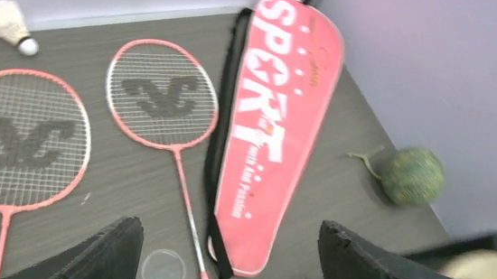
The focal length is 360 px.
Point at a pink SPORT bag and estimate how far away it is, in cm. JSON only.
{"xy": [284, 63], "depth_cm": 79.1}
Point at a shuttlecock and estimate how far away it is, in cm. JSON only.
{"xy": [3, 18], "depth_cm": 57.4}
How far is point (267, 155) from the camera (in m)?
0.670
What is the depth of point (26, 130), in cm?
54.3
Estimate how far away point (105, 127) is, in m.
0.594
